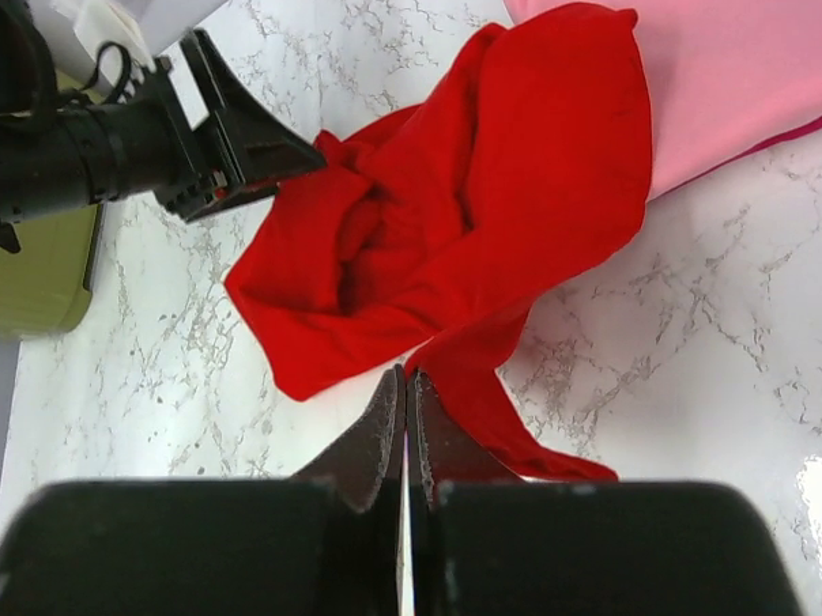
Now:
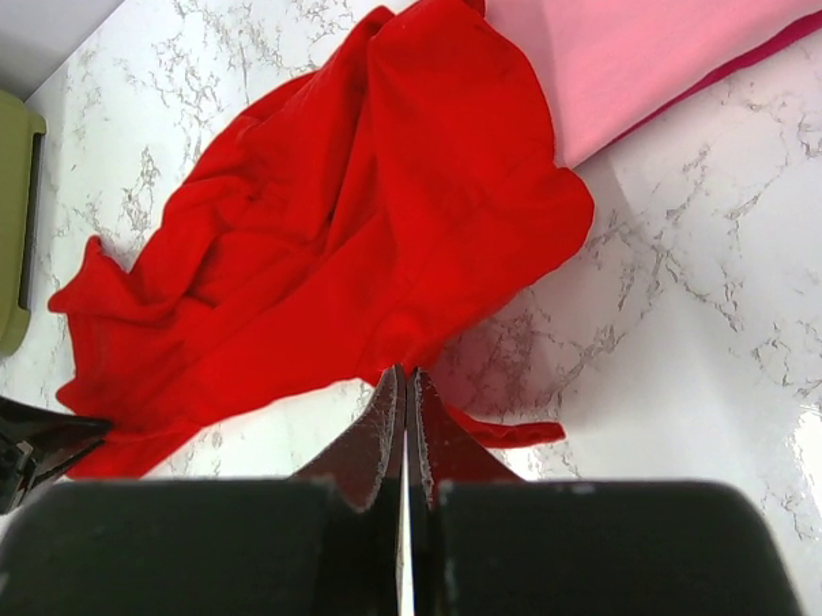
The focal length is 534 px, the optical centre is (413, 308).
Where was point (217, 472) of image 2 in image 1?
[264, 457]
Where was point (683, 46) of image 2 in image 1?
[735, 121]
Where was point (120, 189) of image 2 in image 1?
hidden
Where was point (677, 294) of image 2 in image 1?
[710, 334]
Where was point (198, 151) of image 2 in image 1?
hidden
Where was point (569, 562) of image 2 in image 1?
on the gripper
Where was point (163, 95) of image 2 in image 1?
hidden
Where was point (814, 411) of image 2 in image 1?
out of view
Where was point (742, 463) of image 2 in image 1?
[757, 488]
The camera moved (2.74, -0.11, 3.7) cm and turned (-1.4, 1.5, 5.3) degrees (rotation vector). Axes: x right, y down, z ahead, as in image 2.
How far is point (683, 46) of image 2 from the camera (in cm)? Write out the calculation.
In image 1: (735, 121)
Lens distortion: small
Without the rotation = (735, 121) rotated by (1.4, -1.5, -5.3) degrees = (700, 81)
Parallax in y = 81 - 46 = 35 px
Pixels from centre = 81 - 308 = -227 px
Depth = (focal length * move down - pixels from centre * move ahead) / parallax = (534 * (-0.11) - (-227) * 3.7) / 35 = (-58.74 - (-839.9)) / 35 = 781.16 / 35 = 22.3 cm
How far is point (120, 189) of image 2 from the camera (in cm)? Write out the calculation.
In image 1: hidden, so can't triangulate
Depth by eye ≈ 56.0 cm
